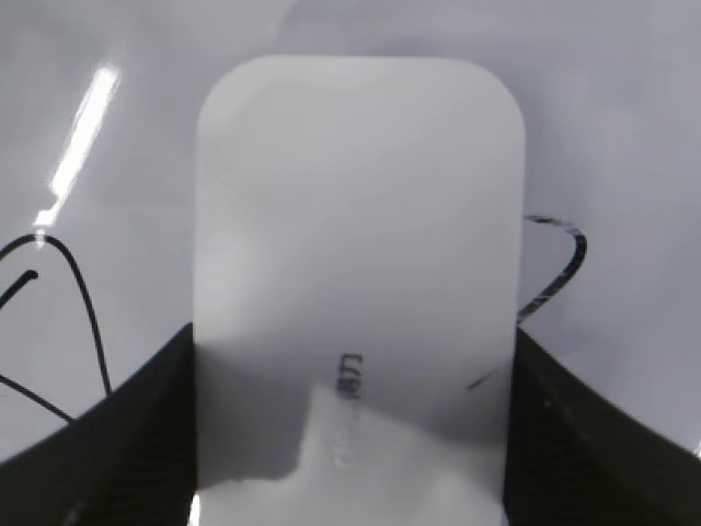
If I drew a straight line from pixel (151, 480) to the broken curved stroke seen at (579, 251), how long would it be?

4.0 inches

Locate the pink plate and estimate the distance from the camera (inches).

I can't see the pink plate here.

Give the pixel coordinates of the eraser.

(357, 273)

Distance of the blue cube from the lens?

I can't tell, because I don't see any blue cube.

